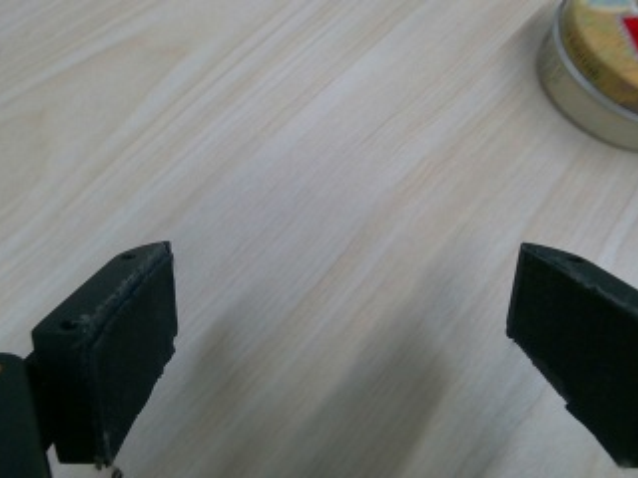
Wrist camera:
(1) What depth would a depth sensor at the camera report for point (433, 329), in cm? Digits only.
Solution: 12.6
(2) In the actual world, point (433, 329) is how far from point (635, 198), in cm? Digits only.
Solution: 8.6
(3) Camera distance of point (226, 435), in cm? Digits only.
Solution: 11.1
(4) the depth at point (226, 353), in cm? Digits only.
Solution: 11.9
(5) From the camera, how far is point (635, 198), in cm? Digits only.
Solution: 14.7
(6) Find the distance between point (379, 216) and the camera. Use cm. Digits only.
Solution: 13.8
(7) For this image, determine the depth of point (236, 216). Use cm. Digits only.
Solution: 13.5
